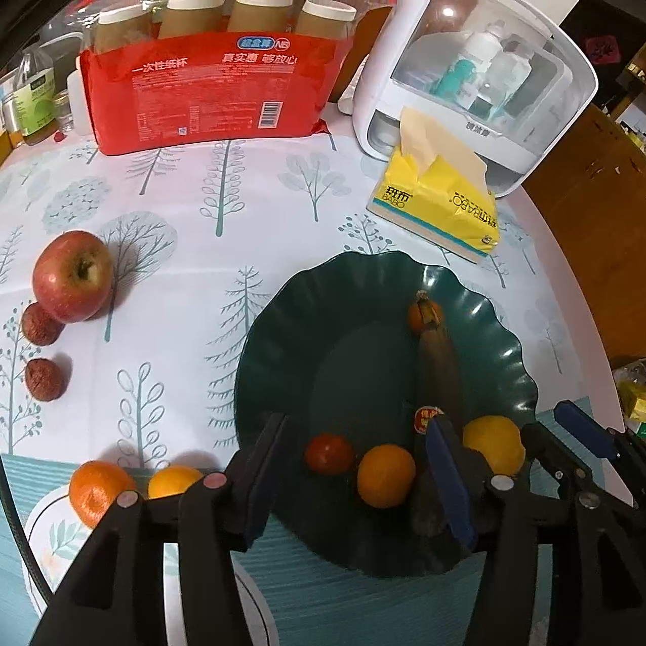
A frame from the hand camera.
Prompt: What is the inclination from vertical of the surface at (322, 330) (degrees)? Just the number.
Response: 69

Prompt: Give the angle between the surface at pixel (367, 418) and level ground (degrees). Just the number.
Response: 3

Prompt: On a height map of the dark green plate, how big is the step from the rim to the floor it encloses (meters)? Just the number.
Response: 0.021

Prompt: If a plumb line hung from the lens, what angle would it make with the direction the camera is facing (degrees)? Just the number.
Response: 30

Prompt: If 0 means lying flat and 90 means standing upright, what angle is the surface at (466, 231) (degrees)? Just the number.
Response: 84

